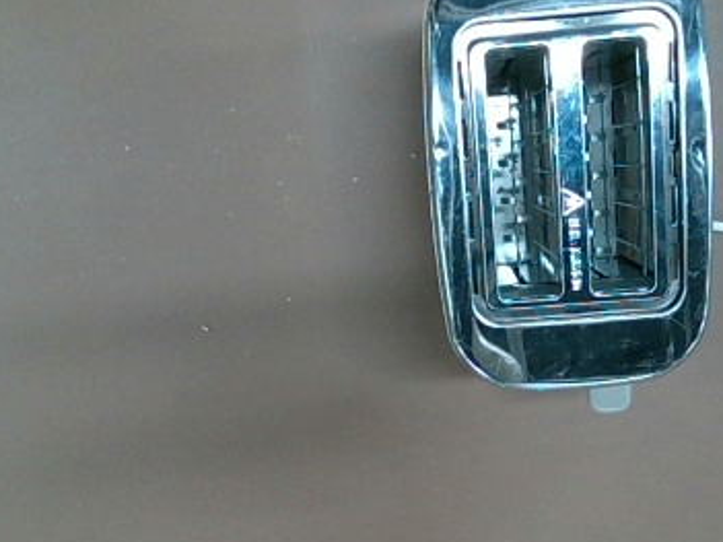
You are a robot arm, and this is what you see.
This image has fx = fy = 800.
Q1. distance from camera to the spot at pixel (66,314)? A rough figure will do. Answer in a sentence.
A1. The distance from the camera to the spot at pixel (66,314) is 26 inches.

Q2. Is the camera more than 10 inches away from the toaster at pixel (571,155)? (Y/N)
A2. Y.

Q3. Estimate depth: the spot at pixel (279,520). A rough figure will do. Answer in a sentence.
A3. Measured from the camera, the spot at pixel (279,520) is 27 inches away.

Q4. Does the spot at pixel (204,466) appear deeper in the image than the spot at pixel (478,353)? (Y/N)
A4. Y.

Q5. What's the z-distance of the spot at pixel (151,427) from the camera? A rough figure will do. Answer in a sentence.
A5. From where the picture was taken, the spot at pixel (151,427) is about 27 inches away.

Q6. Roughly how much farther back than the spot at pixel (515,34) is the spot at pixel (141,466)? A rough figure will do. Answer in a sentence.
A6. The distance from the camera to the spot at pixel (141,466) exceeds that to the spot at pixel (515,34) by 10 inches.

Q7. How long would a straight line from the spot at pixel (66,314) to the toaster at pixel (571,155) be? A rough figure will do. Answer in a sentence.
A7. distance from the spot at pixel (66,314) to the toaster at pixel (571,155) is roughly 17 inches

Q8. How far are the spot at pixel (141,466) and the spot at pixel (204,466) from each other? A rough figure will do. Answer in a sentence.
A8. A string stretched from the spot at pixel (141,466) to the spot at pixel (204,466) would measure 2 inches.

